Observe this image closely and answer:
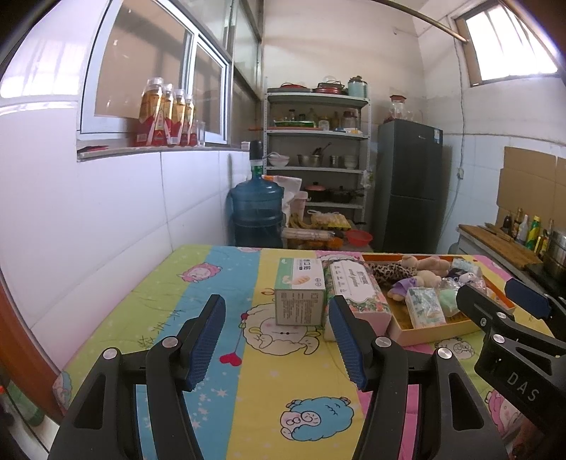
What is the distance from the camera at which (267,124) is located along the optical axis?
1.796 meters

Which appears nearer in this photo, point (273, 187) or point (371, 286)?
point (371, 286)

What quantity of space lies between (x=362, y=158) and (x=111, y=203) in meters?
2.203

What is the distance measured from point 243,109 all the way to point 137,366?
2.074 metres

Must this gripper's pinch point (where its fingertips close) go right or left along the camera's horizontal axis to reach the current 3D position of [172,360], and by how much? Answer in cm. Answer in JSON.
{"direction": "left", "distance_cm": 4.0}

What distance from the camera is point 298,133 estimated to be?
1.829 m

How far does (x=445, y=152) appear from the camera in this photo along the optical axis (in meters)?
1.645

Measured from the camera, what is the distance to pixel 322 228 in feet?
4.969

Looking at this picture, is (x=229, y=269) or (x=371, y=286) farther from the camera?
(x=229, y=269)

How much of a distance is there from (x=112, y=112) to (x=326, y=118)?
2.109 m

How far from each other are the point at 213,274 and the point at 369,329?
378 millimetres

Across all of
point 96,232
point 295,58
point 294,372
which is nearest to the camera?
point 294,372

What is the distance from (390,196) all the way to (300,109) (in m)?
1.260

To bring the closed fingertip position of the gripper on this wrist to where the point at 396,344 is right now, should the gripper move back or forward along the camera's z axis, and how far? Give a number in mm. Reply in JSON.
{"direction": "back", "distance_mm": 58}

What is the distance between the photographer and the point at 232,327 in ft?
0.943

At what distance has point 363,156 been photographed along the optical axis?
1956 millimetres

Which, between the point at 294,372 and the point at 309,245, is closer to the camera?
the point at 294,372

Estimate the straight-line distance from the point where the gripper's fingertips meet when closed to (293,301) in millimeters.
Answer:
150

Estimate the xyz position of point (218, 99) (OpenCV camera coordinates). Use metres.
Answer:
(-0.348, -0.822, 1.028)

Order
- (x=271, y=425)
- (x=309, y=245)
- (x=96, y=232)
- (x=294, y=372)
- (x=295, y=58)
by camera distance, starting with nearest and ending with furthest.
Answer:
(x=271, y=425), (x=294, y=372), (x=96, y=232), (x=309, y=245), (x=295, y=58)

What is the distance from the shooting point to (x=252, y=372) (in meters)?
0.217

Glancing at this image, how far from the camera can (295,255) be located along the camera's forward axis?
0.503 meters

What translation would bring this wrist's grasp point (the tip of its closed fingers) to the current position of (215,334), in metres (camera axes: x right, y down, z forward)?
(-0.031, 0.011, -0.033)

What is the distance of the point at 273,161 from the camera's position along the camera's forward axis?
6.369ft

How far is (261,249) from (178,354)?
0.457m

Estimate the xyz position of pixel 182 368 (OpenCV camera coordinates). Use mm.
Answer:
(-35, 46, 65)

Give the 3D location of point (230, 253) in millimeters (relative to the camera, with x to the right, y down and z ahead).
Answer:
(-116, 26, 511)
